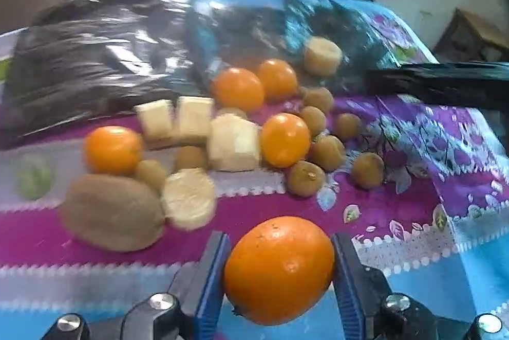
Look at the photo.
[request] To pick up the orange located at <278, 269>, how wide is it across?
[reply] Probably around 4.2 centimetres.
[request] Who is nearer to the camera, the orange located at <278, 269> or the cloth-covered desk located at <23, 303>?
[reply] The closer one is the orange.
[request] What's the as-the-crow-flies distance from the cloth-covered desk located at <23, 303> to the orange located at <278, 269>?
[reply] My estimate is 18.6 centimetres.
